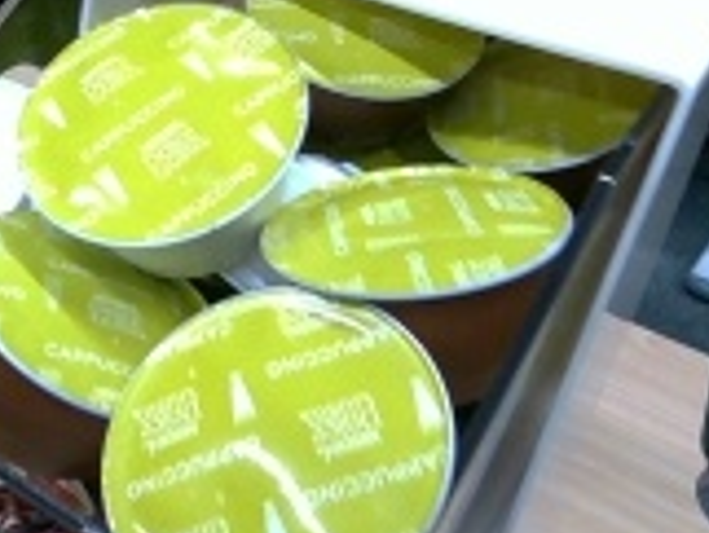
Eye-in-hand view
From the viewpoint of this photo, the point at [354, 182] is 185mm away.
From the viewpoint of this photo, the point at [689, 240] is 1677mm away.
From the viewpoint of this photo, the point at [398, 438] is 136mm away.
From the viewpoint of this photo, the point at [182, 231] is 153mm away.
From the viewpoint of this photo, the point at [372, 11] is 204mm away.
